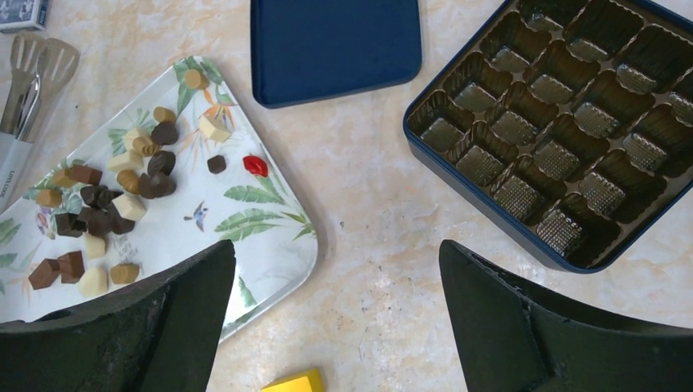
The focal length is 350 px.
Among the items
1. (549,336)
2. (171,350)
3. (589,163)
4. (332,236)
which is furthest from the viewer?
(332,236)

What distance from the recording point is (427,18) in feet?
1.18

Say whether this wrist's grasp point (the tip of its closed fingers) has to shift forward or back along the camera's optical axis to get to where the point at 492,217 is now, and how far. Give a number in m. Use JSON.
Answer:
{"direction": "forward", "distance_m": 0.144}

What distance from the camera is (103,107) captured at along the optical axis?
18.47 inches

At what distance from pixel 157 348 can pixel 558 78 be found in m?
0.35

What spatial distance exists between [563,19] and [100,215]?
50.5 centimetres

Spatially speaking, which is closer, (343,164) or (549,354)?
(549,354)

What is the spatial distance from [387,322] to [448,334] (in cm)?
5.4

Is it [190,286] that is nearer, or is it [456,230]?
[190,286]

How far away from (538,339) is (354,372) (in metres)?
0.28

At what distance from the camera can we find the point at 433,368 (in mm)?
306

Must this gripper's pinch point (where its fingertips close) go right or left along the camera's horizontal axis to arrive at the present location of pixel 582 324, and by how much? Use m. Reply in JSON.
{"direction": "right", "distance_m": 0.048}

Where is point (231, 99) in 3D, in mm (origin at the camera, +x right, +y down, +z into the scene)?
(-127, -110, 389)

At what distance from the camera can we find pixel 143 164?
0.42 metres

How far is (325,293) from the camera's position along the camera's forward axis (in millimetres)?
343

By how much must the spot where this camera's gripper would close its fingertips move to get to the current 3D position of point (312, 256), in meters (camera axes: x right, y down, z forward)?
(-0.030, 0.037, 0.200)

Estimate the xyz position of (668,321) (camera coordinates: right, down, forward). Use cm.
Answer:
(24.4, 9.3, 26.5)

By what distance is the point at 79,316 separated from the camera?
2.79 inches

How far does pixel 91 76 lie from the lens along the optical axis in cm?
48.5

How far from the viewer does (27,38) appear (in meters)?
0.54

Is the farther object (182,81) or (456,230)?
(182,81)

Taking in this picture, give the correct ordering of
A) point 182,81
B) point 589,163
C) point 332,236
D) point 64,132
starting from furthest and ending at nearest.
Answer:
1. point 64,132
2. point 182,81
3. point 332,236
4. point 589,163

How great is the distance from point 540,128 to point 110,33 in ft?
1.83

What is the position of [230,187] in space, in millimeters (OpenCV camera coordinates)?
(-127, -12, 386)

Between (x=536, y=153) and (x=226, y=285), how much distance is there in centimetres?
27.9

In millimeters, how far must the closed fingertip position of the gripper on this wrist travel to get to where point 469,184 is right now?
157

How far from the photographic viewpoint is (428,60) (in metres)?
0.35
